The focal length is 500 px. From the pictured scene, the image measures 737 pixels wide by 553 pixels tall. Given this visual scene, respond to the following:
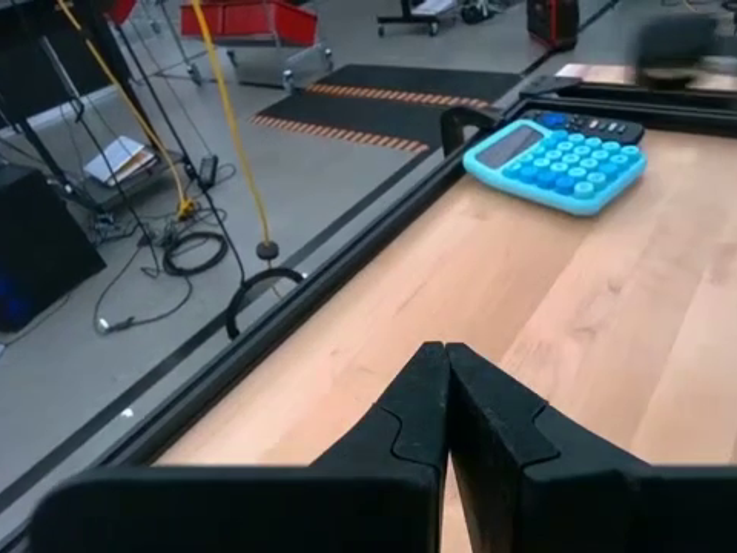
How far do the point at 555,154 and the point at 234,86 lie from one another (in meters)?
3.976

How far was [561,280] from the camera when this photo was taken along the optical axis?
383 mm

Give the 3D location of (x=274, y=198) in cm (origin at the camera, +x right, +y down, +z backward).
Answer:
(-44.8, -37.3, -244.2)

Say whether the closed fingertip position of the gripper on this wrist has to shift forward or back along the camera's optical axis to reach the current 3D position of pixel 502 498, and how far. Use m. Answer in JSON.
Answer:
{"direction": "back", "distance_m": 0.043}

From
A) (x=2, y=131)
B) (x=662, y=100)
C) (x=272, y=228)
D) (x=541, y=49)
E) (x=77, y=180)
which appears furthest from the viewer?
(x=541, y=49)

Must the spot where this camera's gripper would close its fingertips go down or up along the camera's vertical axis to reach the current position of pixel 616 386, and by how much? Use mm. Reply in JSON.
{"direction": "down", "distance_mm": 49}

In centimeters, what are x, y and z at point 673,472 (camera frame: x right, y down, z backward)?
(2.2, 1.4, -3.3)

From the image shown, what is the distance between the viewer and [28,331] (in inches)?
81.33

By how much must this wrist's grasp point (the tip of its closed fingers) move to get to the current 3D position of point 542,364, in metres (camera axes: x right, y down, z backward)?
(0.099, 0.039, -0.219)

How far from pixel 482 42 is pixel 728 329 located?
3761mm

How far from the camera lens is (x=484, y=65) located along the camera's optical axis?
10.568 feet

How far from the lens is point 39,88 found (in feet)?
10.304

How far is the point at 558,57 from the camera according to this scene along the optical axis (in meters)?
3.063

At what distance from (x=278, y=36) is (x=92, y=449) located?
9.732 feet

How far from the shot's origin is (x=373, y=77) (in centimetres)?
348.8

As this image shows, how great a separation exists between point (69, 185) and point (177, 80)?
2286mm

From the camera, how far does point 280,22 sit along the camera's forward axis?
349.1 cm

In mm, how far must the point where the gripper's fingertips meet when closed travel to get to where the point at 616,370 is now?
249

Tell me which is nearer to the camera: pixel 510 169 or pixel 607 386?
pixel 607 386

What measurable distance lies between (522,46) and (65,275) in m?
3.055

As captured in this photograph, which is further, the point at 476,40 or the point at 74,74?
the point at 476,40

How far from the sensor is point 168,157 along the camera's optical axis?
2.705m

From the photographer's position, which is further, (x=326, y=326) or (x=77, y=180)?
(x=77, y=180)

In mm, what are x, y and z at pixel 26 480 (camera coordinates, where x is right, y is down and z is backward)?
(-969, 580, -1475)

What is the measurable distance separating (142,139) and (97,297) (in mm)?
1264

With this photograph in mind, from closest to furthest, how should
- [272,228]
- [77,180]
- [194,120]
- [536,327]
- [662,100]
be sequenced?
1. [536,327]
2. [662,100]
3. [272,228]
4. [77,180]
5. [194,120]

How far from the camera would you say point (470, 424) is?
81mm
